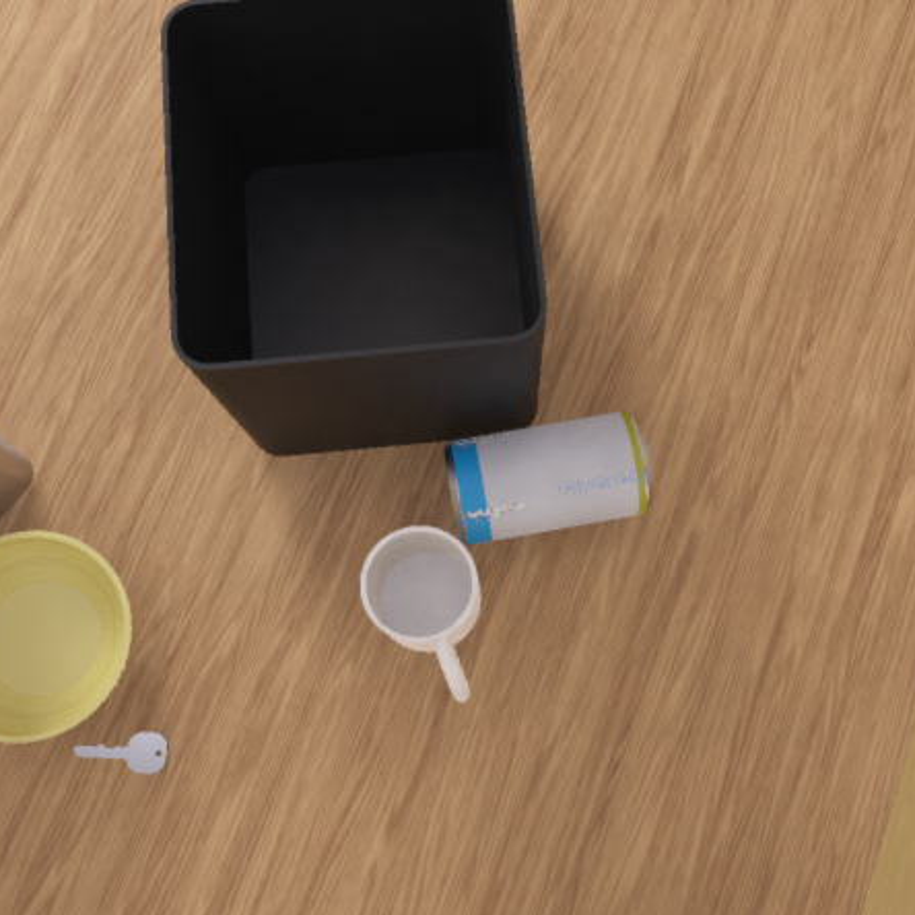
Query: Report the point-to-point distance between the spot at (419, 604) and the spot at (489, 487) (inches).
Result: approximately 3.9 in
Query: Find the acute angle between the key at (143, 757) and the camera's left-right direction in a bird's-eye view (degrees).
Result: approximately 3 deg
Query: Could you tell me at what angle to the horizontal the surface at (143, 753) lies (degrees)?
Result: approximately 0 deg
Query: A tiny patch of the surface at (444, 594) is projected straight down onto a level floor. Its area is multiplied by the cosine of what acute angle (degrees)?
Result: approximately 0 deg
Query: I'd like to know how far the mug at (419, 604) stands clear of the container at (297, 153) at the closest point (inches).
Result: approximately 2.8 in
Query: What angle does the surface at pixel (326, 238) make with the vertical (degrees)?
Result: approximately 90 deg
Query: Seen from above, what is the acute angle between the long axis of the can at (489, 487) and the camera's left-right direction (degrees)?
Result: approximately 10 deg
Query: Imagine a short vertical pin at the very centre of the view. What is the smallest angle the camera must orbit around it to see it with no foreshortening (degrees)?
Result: approximately 76 deg
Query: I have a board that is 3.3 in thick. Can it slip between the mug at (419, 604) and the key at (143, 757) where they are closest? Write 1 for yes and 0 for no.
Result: 1
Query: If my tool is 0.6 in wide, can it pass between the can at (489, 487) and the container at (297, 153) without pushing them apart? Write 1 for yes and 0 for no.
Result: 0
